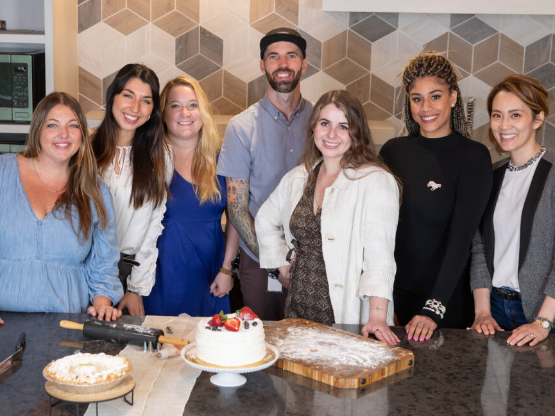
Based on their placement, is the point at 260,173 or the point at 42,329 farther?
the point at 260,173

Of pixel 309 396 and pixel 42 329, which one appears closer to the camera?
pixel 309 396

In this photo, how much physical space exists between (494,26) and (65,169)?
233 centimetres

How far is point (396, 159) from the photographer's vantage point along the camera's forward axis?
2414mm

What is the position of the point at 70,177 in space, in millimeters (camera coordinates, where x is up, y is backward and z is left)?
(92, -2213, 632)

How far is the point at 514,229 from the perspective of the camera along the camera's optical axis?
2.25 metres

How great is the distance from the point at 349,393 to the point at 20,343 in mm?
766

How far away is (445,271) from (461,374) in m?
0.55

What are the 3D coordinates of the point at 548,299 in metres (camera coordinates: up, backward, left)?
(-0.26, -2.12, -0.76)

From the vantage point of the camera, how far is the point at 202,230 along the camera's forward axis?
274 cm

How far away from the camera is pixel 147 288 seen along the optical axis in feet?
8.48

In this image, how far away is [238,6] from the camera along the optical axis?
360 centimetres

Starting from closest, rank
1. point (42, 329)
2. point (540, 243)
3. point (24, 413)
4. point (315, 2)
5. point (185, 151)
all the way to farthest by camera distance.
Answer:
point (24, 413) < point (42, 329) < point (540, 243) < point (185, 151) < point (315, 2)

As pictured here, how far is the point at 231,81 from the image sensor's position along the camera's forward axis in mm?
3660

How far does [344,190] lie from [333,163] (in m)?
0.12

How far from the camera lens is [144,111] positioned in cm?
253

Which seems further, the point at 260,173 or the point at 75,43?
the point at 75,43

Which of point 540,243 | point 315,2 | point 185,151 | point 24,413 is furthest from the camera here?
point 315,2

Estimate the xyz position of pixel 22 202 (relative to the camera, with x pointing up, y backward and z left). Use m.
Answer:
(0.02, -2.11, 0.74)

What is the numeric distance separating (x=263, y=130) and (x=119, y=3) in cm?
129

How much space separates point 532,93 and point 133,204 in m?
1.33

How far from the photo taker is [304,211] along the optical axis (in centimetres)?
227

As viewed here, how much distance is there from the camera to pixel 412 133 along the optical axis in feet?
8.09
